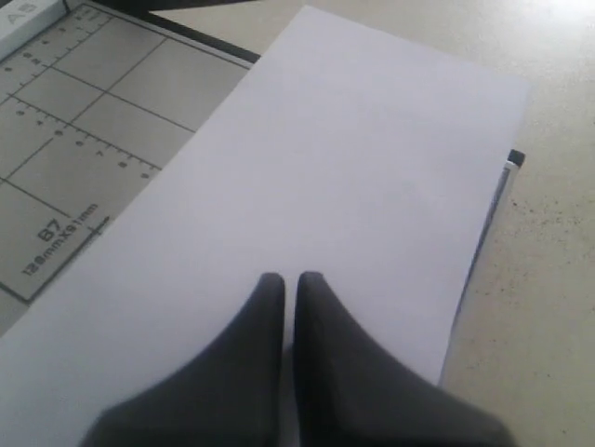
Looking through the camera, the point at (260, 217) is about 148 mm away.
Looking through the camera, the point at (507, 94) is about 181 mm away.
Looking through the camera, the point at (480, 398) is about 154 mm away.
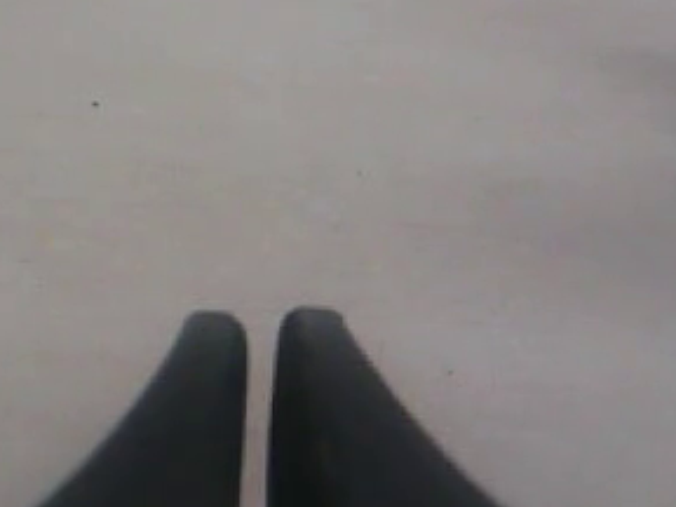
Looking through the camera, the point at (646, 301) is about 436 mm away.
Looking through the camera, the point at (545, 505) is about 351 mm away.
Looking through the camera, the point at (592, 421) is about 382 mm away.
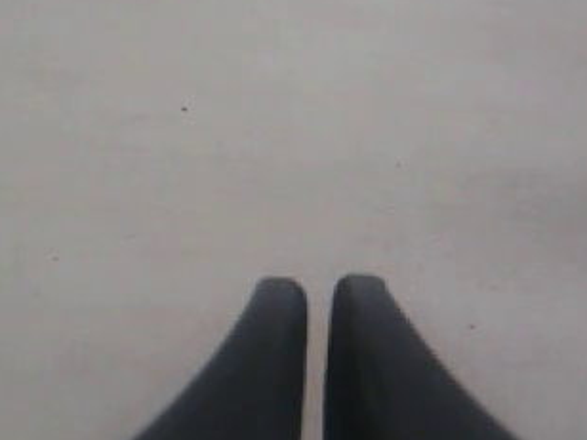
Looking through the camera, the point at (101, 322) is about 358 mm away.
Looking through the camera, the point at (23, 122) is about 452 mm away.
Looking through the camera, the point at (452, 79) is about 540 mm away.
